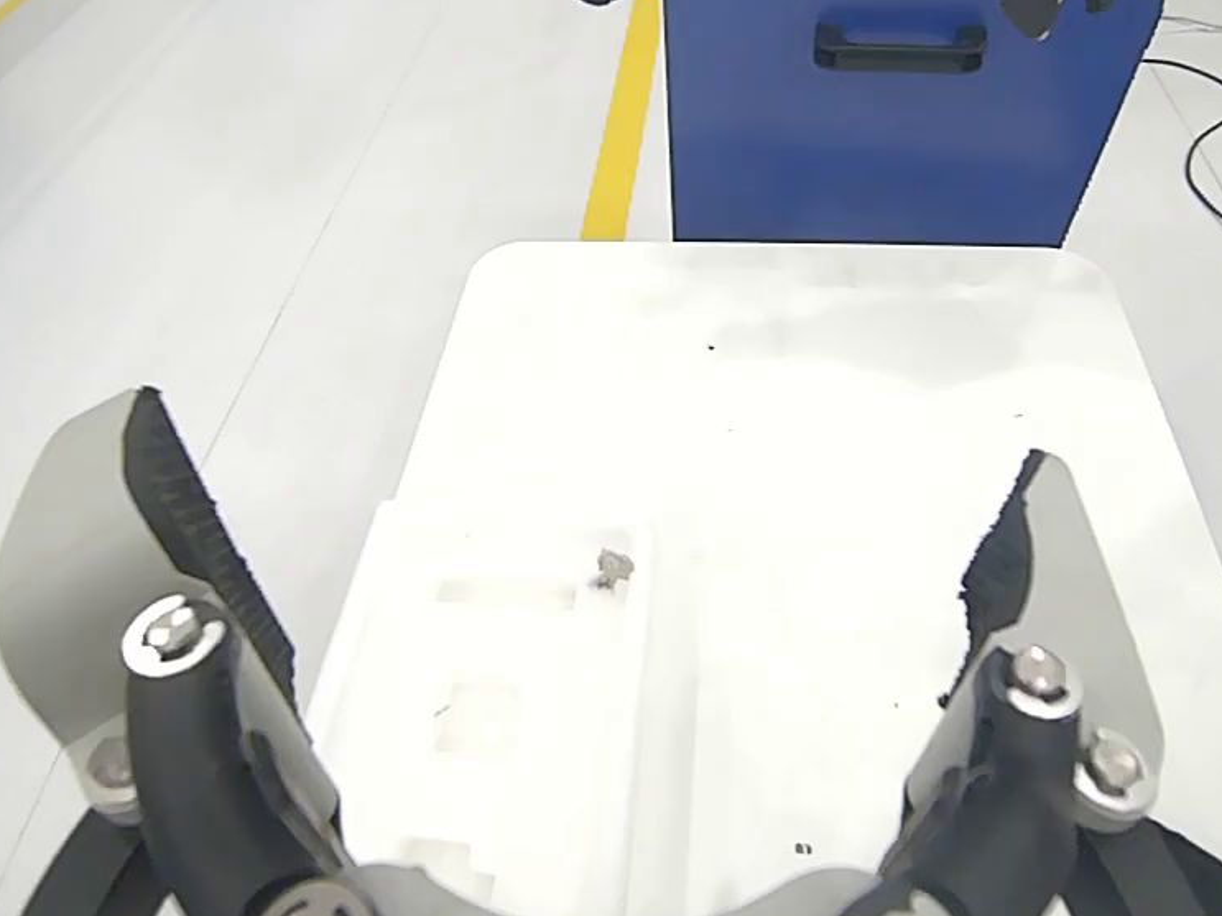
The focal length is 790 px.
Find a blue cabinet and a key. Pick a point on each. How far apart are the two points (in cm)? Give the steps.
Blue cabinet: pixel (903, 106), depth ≈ 70.5 cm
Key: pixel (609, 569), depth ≈ 52.2 cm
Gap across the image ≈ 46.6 cm
Depth gap = 70.5 - 52.2 = 18.3 cm
Distance = √(gap across the image² + depth gap²) = √(46.6² + 18.3²) = 50.1 cm
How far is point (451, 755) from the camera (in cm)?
46.3
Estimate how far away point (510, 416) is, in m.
0.658
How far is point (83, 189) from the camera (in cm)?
200.1
